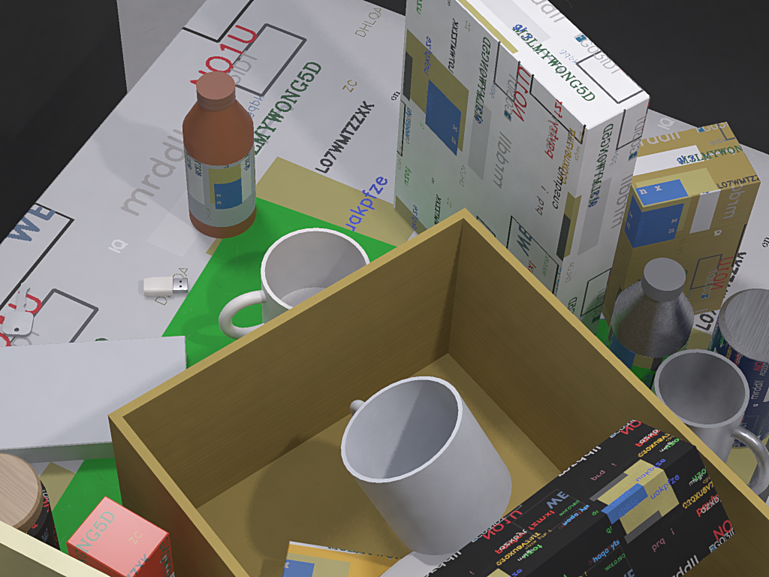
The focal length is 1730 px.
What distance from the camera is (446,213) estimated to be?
4.524 ft

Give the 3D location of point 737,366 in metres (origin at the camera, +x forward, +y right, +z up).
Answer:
(1.249, 0.255, -0.056)

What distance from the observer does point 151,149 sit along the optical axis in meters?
1.491

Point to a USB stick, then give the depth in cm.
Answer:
[164, 286], 139.1 cm

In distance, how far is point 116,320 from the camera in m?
1.379

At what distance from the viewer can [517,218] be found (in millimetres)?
1280

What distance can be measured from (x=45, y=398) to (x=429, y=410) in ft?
0.996

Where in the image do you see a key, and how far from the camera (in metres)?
[19,316], 1.373 metres

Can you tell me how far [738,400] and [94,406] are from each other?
1.565 ft

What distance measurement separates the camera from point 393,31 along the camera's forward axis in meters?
1.591

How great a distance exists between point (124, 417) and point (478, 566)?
0.831ft

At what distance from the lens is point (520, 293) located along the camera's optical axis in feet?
3.999

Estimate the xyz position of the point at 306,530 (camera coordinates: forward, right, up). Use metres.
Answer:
(1.265, -0.057, -0.177)

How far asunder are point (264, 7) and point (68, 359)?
1.441 feet

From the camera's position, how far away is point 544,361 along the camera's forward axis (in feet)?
4.063

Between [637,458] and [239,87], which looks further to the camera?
[239,87]

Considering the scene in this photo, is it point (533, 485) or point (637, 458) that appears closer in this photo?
point (637, 458)

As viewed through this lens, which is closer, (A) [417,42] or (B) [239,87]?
(A) [417,42]

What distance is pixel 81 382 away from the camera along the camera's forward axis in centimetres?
131.3
